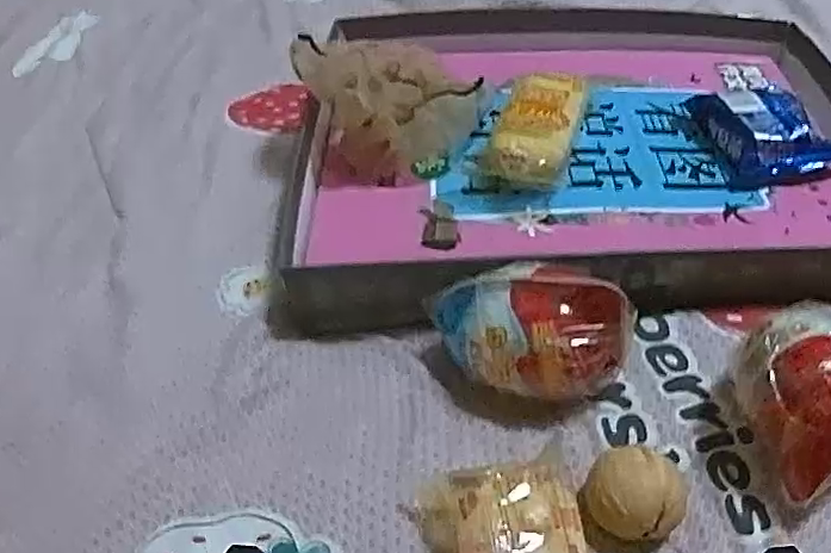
If this photo were printed and then turned round through a half circle, which side would the walnut be on, right or left? -> Left.
If this photo were flipped top-to-bottom, on which side of centre would the walnut be: left or right? -> Right.
Pulling a string tight with the blue packet @ [758, 134] as the anchor and the yellow pack as the far end, which way does it stretch in the image, right or left? -> Left.
Comparing closeness to the camera, which of these claims is a mistake: the walnut is nearer or the yellow pack is nearer? -> The yellow pack is nearer.
Taking x as the pixel column, increasing rightward, which object would argmin over x return: the beige scrunchie or the blue packet @ [758, 134]? -> The beige scrunchie.
To place a cup beside the yellow pack on the side away from the beige scrunchie, should it go left or right of the yellow pack in the image? -> Right.
